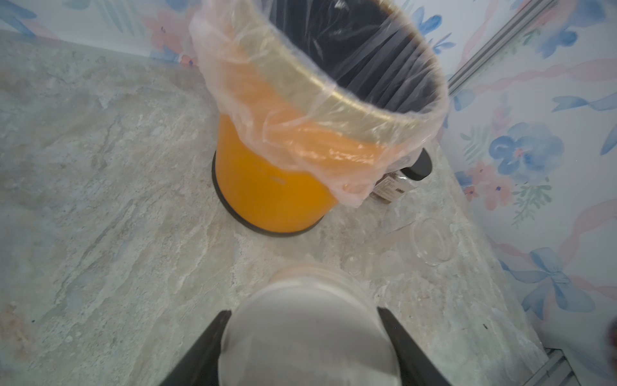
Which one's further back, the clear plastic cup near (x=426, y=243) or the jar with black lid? The more distant is the jar with black lid.
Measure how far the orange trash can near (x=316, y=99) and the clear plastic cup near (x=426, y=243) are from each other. Around 21.4 cm, point to point.
